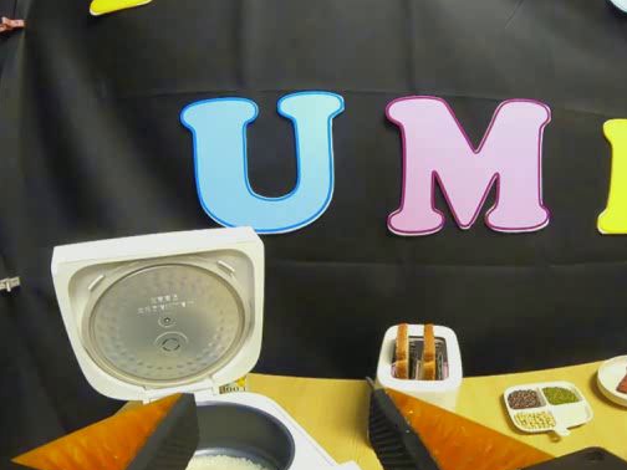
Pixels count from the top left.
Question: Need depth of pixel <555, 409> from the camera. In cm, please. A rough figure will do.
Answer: About 55 cm

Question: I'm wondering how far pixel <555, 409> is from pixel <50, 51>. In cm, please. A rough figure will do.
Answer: About 138 cm

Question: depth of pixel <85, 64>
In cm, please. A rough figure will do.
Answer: About 73 cm

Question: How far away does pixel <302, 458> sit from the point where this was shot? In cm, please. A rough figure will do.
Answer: About 37 cm

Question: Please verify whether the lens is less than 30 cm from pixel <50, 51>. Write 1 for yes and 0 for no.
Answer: 0

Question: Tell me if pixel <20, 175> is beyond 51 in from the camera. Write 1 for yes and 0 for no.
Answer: 0

